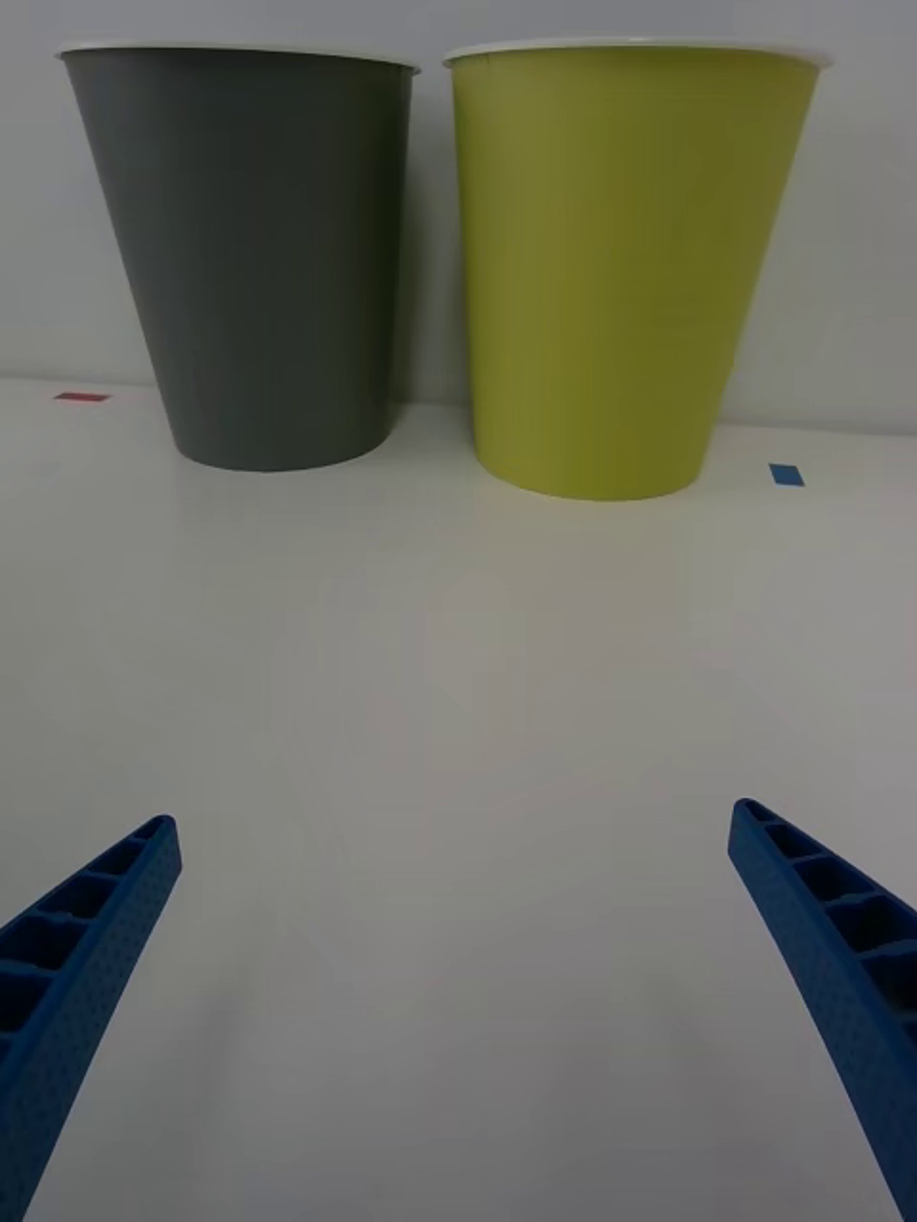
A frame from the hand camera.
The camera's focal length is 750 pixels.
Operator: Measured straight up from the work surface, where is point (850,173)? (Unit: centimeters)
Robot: 17.6 centimetres.
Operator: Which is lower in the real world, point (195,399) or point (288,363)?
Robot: Point (195,399).
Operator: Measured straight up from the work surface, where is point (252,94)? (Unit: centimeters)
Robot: 21.0 centimetres.
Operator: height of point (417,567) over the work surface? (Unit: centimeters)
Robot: 0.0 centimetres.
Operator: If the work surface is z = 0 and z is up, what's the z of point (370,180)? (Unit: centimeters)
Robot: 17.1 centimetres.
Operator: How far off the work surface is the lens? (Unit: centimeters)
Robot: 19.5 centimetres.
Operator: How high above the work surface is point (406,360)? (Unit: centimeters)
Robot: 3.6 centimetres.
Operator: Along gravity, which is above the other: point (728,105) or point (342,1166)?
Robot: Point (728,105).
